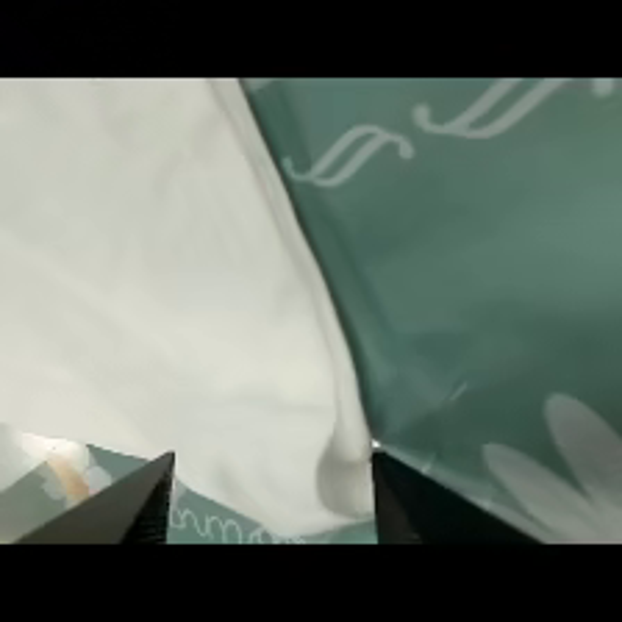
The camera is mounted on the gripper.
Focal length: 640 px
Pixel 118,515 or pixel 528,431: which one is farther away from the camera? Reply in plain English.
I'd go with pixel 118,515.

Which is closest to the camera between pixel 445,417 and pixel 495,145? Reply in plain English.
I'd say pixel 495,145.

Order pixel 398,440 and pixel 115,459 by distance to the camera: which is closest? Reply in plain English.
Looks like pixel 398,440.

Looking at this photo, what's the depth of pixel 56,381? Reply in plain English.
Pixel 56,381 sits about 10.5 in away.

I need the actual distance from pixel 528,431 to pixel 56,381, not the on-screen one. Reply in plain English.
~7.9 in

